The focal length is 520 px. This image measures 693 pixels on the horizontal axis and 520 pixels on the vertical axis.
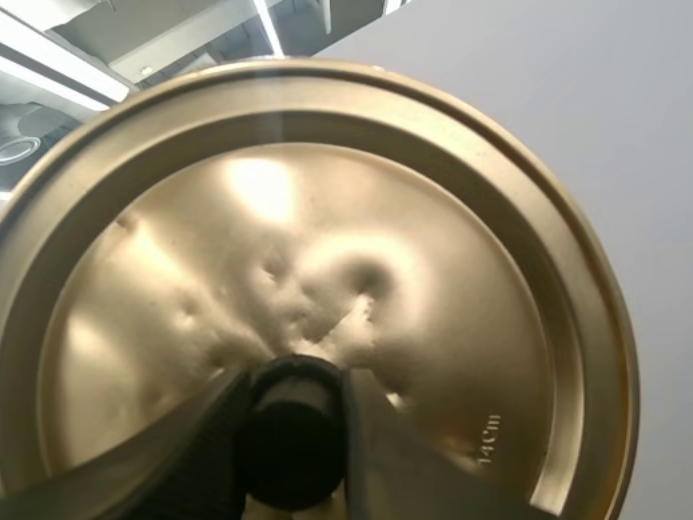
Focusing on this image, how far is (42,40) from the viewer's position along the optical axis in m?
1.78

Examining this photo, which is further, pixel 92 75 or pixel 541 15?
pixel 92 75

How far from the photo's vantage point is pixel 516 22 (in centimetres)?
30.3

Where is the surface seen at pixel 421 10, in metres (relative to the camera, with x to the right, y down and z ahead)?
(0.043, -0.146, 0.300)

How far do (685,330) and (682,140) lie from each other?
0.394 feet

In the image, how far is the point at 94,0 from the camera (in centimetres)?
182.2

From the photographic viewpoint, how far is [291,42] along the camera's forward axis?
244.5cm

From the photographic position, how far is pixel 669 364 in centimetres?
32.7

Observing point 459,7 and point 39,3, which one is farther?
point 39,3

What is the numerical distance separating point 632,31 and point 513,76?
0.08 meters

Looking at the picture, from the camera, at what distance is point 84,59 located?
2.03 metres

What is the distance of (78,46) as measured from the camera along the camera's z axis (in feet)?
6.69

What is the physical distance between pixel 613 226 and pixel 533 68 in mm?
110

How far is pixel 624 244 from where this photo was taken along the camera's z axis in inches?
12.77

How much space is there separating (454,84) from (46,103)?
2.70 metres

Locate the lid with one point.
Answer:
[450,266]

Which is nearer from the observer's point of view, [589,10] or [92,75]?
[589,10]

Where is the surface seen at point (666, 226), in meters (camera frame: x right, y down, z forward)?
(0.205, -0.022, 0.327)
